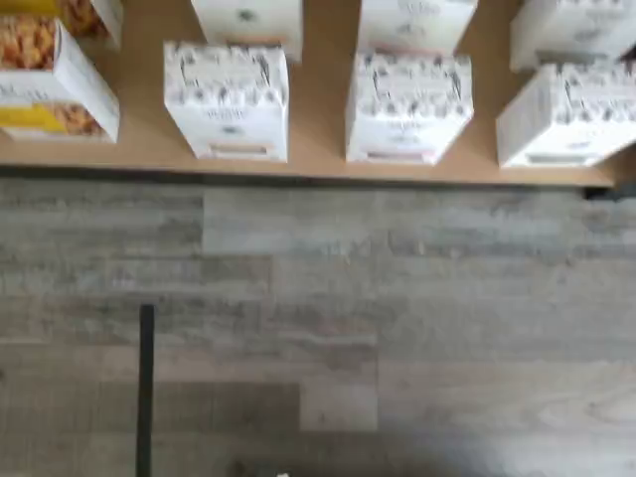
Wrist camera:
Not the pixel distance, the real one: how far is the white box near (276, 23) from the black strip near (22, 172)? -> around 0.423m
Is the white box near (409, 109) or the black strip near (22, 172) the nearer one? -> the white box
